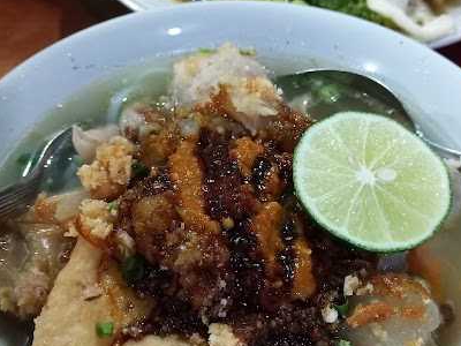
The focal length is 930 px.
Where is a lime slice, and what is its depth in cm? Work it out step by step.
Pixel: (371, 181)
Opposite edges: (299, 143), (441, 220)
Span in pixels = √((441 - 299)² + (220 - 143)²) = 162 px
True span ≈ 5.0 cm
Depth = focal length × true span / span in pixels = 930 × 5.0 / 162 = 28.7 cm
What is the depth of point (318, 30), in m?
0.350
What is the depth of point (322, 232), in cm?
28.8
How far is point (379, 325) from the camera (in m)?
0.280
